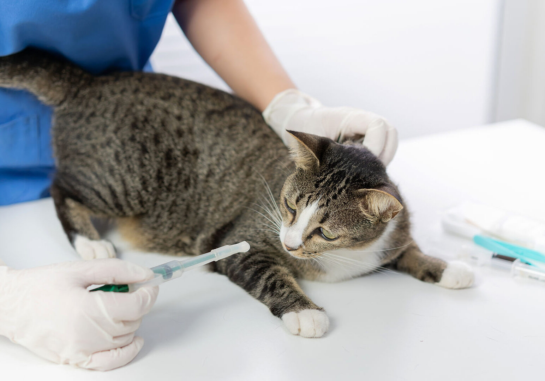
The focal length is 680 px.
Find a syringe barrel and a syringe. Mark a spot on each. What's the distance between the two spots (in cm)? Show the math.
Syringe barrel: pixel (160, 275), depth ~ 48.9 cm
Syringe: pixel (179, 268), depth ~ 49.8 cm
Difference across the image ~ 1.3 cm
Depth difference = 49.8 - 48.9 = 0.9 cm
Total distance = sqrt(difference across the image**2 + depth difference**2) = sqrt(1.3**2 + 0.9**2) = 1.6 cm
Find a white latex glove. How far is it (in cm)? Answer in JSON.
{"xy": [330, 122], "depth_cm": 62.7}
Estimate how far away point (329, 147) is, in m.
0.550
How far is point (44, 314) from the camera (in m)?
0.465
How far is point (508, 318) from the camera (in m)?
0.513
